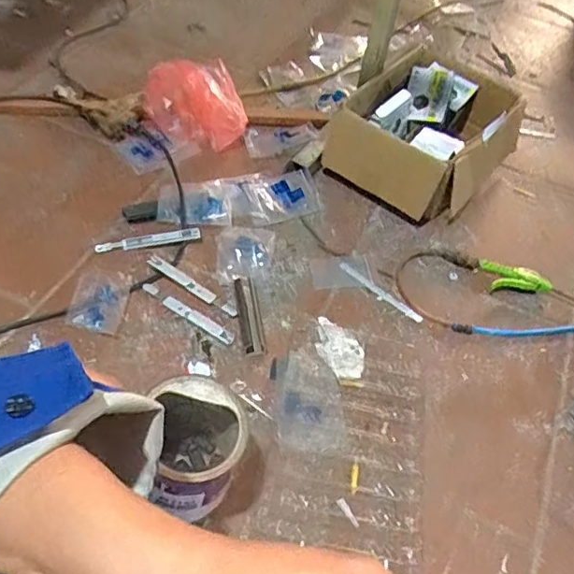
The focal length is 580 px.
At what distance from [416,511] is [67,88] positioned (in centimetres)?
105.1

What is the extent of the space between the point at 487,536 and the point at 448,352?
0.286 m

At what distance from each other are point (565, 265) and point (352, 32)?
0.768m

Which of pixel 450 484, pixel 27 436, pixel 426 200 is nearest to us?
pixel 27 436

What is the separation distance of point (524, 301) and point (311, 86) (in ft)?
2.254

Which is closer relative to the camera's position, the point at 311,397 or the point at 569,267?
the point at 311,397

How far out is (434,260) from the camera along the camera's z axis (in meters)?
1.073

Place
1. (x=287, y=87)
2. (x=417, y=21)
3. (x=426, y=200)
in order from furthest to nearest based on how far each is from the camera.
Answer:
(x=417, y=21), (x=287, y=87), (x=426, y=200)

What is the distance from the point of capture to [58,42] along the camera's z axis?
1318 millimetres

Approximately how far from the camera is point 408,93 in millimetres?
1125

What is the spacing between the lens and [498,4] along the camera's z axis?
1.741 meters

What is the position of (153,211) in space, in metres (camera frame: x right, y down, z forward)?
(-0.238, -0.134, 1.045)

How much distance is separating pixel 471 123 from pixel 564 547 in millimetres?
839

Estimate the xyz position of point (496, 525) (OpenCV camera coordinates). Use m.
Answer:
(0.283, 0.322, 0.785)

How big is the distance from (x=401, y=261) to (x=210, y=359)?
0.398 meters

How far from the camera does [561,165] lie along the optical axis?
52.11 inches

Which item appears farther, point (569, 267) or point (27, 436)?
point (569, 267)

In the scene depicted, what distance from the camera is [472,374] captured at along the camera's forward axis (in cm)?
93.2

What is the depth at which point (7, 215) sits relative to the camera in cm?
103.6

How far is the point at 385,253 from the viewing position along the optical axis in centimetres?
106.9

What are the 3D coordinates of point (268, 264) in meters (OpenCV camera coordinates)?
(-0.032, -0.040, 1.013)

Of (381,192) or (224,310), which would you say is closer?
(224,310)

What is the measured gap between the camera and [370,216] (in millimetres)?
1117
